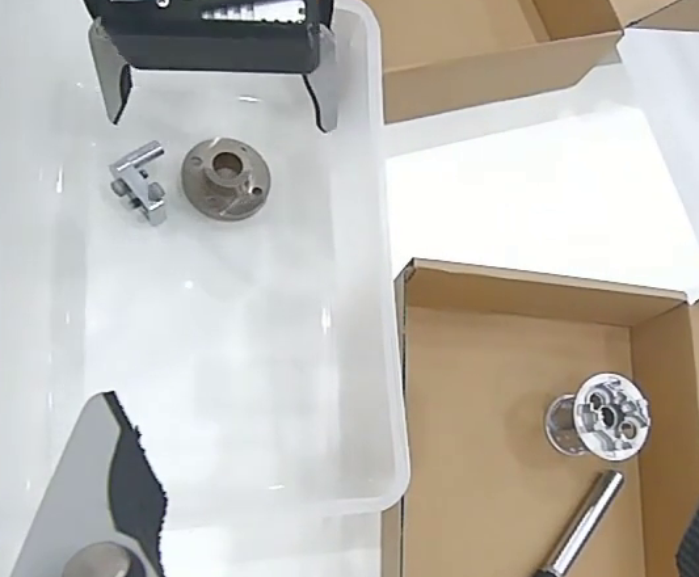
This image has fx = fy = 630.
- Can you tell how far pixel <433, 13> is from the camera?
- 52.0 cm
- How far apart, point to point, are pixel <624, 177> and the hub at <598, 416>?
- 23.0 cm
- How far does pixel <358, 312> sit from pixel <388, 302>?
- 5.2 cm
